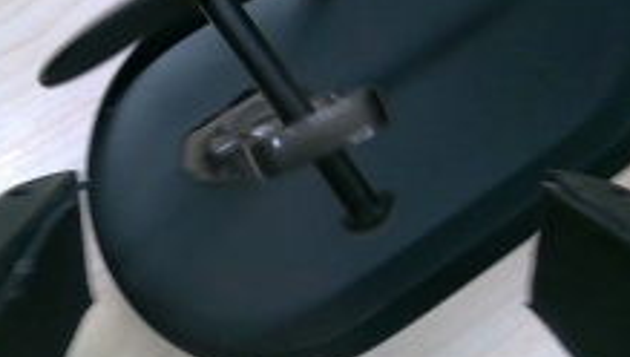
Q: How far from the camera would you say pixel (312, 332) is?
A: 27.3 centimetres.
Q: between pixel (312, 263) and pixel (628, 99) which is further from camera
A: Pixel (628, 99).
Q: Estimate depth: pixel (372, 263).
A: 28.1 centimetres.
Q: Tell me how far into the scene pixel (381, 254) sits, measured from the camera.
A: 28.2 centimetres.
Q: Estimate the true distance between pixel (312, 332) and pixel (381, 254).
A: 4.6 centimetres.
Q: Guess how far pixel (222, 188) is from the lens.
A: 26.2 centimetres.
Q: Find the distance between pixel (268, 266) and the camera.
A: 26.8 centimetres.
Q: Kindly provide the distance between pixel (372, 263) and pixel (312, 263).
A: 2.8 centimetres.
